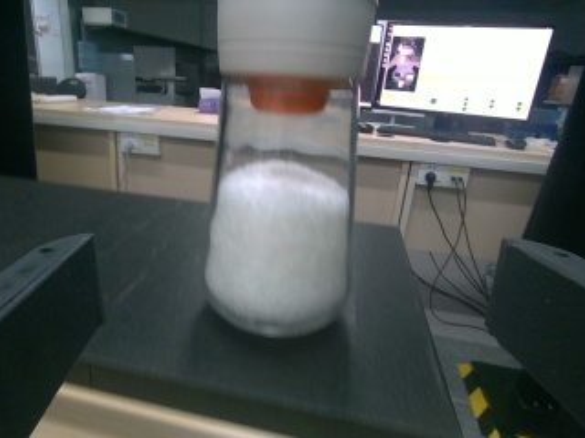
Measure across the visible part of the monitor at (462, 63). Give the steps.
True span: about 33.1 cm
Endpoints: (460, 113), (464, 26)
Span in pixels = sqrt((464 - 460)^2 + (113 - 26)^2) = 87 px
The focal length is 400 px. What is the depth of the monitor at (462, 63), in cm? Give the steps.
Depth = focal length * true span / span in pixels = 400 * 33.1 / 87 = 152.2 cm
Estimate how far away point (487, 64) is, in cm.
154.2
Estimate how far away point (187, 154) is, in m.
1.648
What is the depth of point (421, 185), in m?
1.434
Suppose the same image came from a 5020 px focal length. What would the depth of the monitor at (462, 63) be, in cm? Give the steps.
Depth = focal length * true span / span in pixels = 5020 * 33.1 / 87 = 1909.9 cm
